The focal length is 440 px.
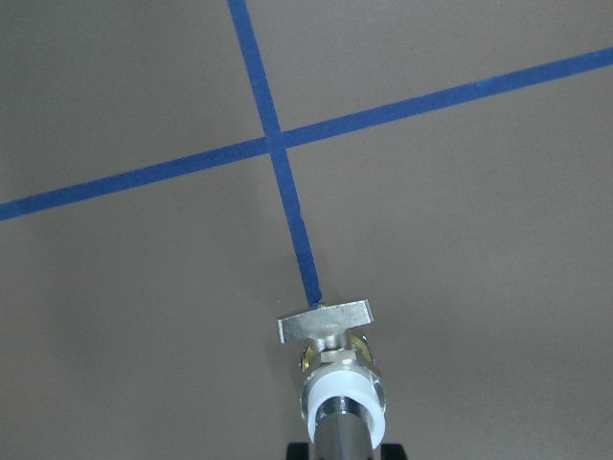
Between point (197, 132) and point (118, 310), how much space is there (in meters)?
0.12

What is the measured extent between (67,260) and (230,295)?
4.12 inches

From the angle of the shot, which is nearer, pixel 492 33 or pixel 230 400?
pixel 492 33

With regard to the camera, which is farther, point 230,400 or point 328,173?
point 230,400

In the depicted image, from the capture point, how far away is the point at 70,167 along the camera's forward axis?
269 mm

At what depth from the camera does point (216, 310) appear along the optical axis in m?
0.28

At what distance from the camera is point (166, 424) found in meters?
0.29

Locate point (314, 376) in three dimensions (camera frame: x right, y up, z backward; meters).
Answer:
(0.004, -0.067, -0.201)

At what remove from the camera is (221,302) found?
0.28m

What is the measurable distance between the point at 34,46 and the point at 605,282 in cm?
37.4

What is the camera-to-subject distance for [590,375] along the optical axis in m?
0.28

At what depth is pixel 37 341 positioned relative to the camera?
0.29 m

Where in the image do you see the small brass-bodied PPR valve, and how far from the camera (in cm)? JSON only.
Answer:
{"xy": [335, 362], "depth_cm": 20.4}

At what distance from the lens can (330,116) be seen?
26.2 cm

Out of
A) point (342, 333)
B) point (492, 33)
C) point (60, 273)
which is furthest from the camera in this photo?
point (60, 273)

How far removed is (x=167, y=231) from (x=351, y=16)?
0.552 ft

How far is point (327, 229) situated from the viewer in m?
0.27

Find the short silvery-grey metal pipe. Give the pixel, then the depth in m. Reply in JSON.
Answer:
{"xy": [345, 435], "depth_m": 0.161}

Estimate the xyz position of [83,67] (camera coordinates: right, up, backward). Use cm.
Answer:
(-13.2, 9.5, -26.1)
